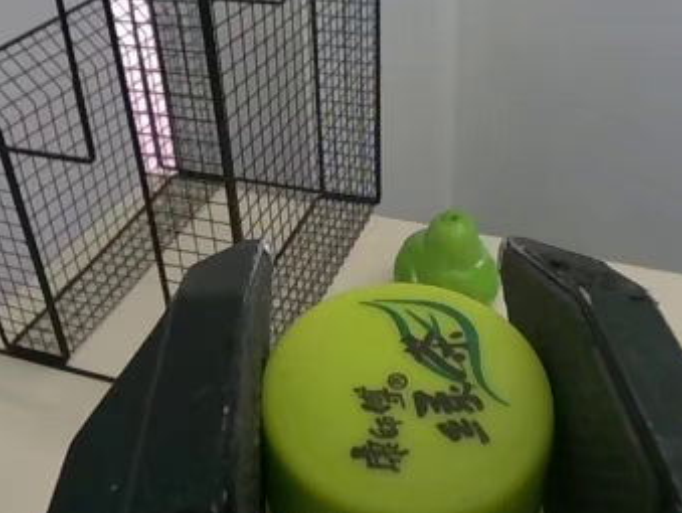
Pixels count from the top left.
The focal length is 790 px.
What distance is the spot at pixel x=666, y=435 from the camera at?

6.3 centimetres

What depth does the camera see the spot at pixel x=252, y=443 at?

7.1 centimetres

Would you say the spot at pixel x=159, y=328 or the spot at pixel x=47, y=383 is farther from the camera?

the spot at pixel x=47, y=383

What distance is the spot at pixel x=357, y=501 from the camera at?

7.1 centimetres

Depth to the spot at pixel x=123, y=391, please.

6.9 centimetres

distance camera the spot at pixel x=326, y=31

68.2 centimetres

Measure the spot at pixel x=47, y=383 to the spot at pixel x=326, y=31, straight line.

36.9 centimetres

